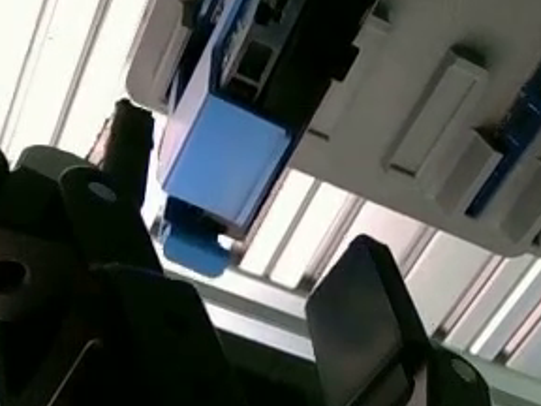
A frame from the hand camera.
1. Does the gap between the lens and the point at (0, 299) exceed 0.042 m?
yes
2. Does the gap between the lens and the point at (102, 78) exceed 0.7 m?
no
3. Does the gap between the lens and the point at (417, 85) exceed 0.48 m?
no
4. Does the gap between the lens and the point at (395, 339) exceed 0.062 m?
yes
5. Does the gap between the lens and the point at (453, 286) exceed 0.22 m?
yes
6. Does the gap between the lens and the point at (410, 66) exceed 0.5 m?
no
